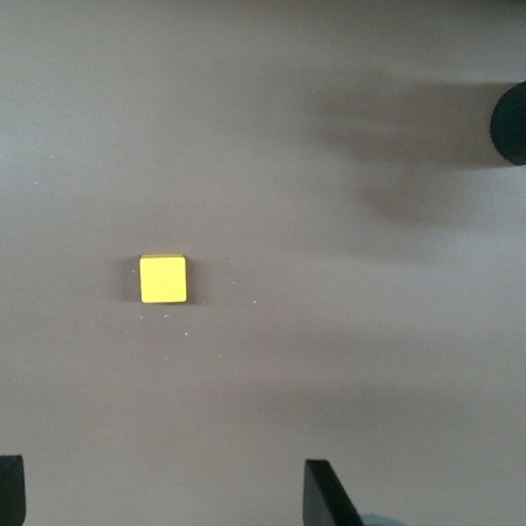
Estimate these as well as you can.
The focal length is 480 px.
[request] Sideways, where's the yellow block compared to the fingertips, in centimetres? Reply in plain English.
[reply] 2.6 centimetres to the left to line up with the yellow block.
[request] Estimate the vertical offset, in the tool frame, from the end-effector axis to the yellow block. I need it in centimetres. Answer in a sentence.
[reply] I'd say 4.6 centimetres up.
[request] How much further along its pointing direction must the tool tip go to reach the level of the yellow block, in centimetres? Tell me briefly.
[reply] Roughly 37.3 centimetres.
